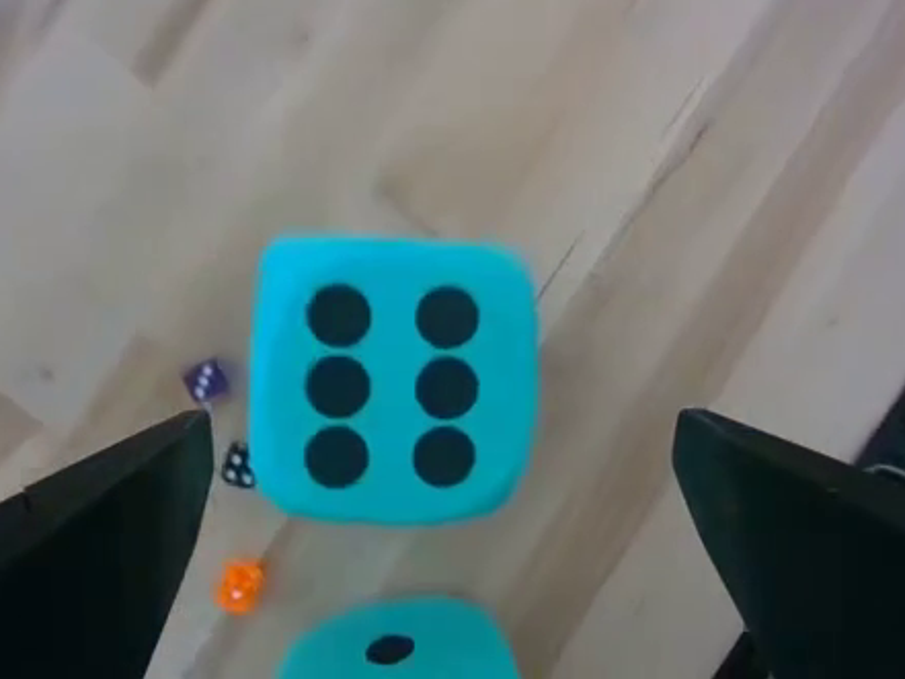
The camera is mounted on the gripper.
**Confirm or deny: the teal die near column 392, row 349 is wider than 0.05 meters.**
Yes

